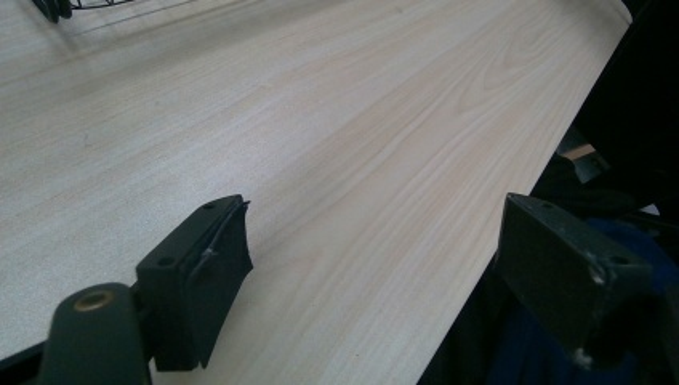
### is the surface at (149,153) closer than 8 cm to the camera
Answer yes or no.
no

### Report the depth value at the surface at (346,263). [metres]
0.16 m

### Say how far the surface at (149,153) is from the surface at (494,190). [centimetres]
19 cm

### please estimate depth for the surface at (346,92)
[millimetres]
191 mm

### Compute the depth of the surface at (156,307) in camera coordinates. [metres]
0.06 m

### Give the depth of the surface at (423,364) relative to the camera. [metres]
0.15 m

